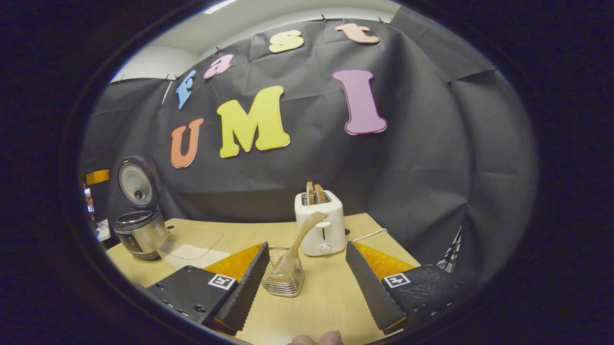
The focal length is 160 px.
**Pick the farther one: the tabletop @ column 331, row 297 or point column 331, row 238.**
point column 331, row 238

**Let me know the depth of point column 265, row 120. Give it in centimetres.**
57.5 centimetres

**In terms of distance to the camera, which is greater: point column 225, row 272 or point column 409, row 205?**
point column 409, row 205

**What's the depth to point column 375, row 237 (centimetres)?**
44.7 centimetres

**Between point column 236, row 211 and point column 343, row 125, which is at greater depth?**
point column 236, row 211

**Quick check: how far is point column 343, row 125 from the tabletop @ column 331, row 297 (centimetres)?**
58.1 centimetres

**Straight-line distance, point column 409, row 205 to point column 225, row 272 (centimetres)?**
65.4 centimetres

